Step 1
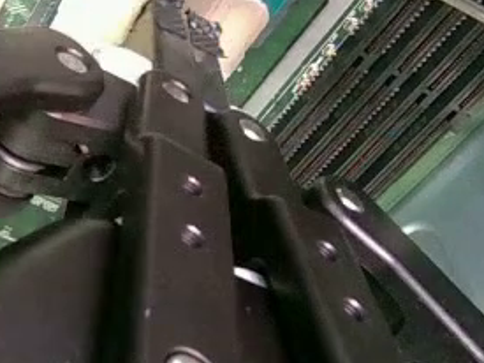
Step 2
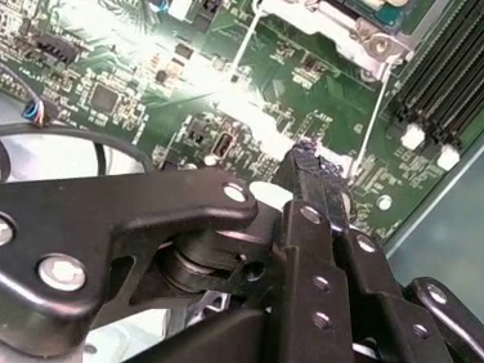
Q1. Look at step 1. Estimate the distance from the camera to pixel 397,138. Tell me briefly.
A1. About 19.3 centimetres from the camera.

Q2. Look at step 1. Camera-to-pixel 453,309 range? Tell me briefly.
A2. Maybe 11.3 centimetres.

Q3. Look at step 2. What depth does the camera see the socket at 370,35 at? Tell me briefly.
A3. Roughly 22.1 centimetres.

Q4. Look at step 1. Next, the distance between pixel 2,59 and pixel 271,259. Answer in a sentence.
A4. I get 4.7 centimetres.

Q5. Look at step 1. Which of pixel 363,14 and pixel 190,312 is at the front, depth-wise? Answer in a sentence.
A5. The closer one is pixel 190,312.

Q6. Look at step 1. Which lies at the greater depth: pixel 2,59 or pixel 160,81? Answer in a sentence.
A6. It would be pixel 160,81.

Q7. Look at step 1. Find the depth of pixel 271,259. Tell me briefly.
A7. Depth: 9.9 centimetres.

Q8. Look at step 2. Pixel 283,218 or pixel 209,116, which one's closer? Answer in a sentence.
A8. Pixel 283,218 is nearer.

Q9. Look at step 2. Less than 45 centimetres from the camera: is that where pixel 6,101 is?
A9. yes

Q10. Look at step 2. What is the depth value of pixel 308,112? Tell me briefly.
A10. Roughly 24.3 centimetres.

